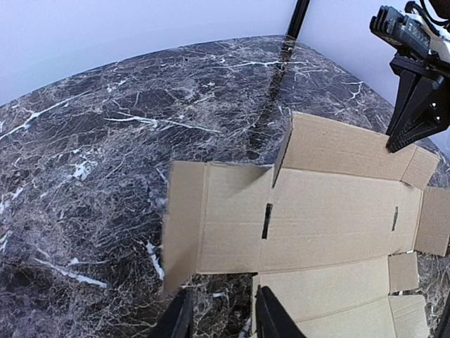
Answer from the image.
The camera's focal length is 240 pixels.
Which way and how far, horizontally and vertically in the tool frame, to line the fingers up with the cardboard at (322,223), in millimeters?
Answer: right by 92 mm; down by 41 mm
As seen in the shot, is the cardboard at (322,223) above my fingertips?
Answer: yes
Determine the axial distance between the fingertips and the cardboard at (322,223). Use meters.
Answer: ~0.105 m
